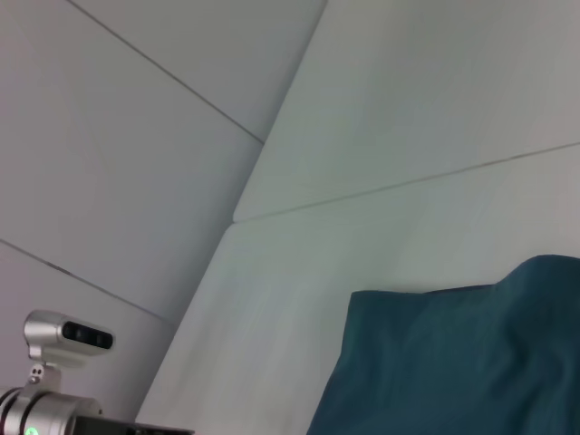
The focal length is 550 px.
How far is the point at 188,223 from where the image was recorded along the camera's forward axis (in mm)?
1037

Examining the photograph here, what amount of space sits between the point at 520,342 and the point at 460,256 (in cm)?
11.4

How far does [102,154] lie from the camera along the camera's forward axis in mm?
960

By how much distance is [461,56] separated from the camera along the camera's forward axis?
2.230 feet

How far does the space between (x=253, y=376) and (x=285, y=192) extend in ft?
1.032

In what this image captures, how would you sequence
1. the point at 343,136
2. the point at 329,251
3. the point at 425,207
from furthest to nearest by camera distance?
1. the point at 343,136
2. the point at 329,251
3. the point at 425,207

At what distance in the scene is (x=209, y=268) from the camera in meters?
0.968

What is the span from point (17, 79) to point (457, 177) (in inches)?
28.22

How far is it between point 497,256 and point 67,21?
0.809 m

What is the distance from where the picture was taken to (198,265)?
1042mm

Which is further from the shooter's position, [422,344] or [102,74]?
[102,74]

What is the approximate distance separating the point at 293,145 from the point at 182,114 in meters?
0.235

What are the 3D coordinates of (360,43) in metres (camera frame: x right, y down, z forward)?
(0.112, -0.305, 0.953)

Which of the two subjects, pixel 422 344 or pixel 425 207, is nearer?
pixel 422 344

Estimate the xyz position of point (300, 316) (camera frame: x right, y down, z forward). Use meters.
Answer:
(0.006, 0.116, 0.663)

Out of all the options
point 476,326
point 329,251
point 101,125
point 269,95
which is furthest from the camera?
point 269,95

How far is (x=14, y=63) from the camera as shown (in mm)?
888

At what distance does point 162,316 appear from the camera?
3.308ft

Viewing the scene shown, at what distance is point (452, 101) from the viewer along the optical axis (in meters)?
0.643

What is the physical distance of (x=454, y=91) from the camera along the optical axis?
65.1 cm

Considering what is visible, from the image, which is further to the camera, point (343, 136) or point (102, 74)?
point (102, 74)

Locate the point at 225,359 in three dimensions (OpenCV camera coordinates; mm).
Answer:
(-96, 191, 756)

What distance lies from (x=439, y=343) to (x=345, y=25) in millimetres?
758
